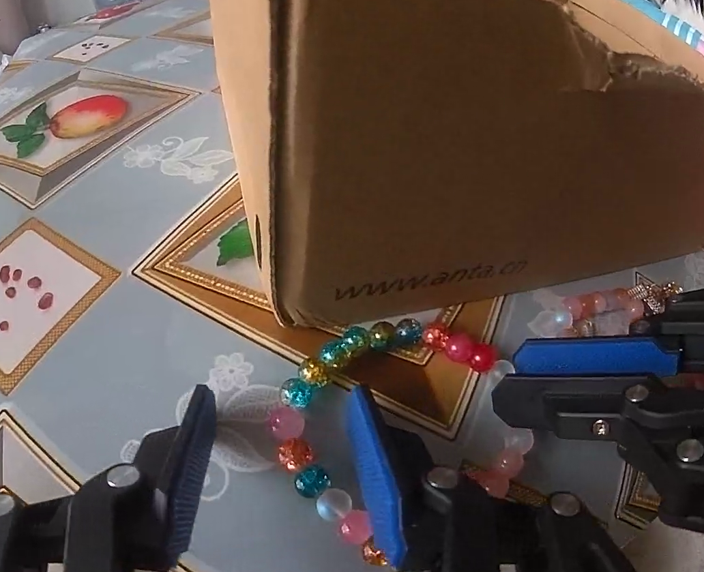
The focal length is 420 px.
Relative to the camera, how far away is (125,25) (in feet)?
1.067

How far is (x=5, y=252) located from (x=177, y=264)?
0.088 meters

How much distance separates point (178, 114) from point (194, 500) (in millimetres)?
218

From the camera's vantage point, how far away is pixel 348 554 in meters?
0.102

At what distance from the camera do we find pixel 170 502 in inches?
2.60

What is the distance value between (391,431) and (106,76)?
0.311m

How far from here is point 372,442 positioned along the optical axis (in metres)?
0.094

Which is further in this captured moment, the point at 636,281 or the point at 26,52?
the point at 26,52

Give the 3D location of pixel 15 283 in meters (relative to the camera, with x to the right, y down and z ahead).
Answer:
(-0.139, -0.002, 0.134)

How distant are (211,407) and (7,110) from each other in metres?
0.291

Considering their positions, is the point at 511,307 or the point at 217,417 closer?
the point at 217,417

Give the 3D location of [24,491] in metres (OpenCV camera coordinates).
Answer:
(-0.100, 0.066, 0.090)

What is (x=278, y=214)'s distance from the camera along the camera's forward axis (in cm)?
9.7

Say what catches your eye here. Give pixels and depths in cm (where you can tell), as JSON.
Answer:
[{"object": "patterned tablecloth", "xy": [37, 221], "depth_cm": 15.6}, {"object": "torn cardboard box", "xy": [481, 146]}, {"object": "multicoloured bead bracelet", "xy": [324, 453]}]

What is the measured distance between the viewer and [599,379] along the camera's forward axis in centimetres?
10.5

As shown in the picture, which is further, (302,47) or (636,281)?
(636,281)

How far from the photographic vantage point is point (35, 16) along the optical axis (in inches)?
48.57

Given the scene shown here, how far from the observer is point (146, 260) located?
15.3cm
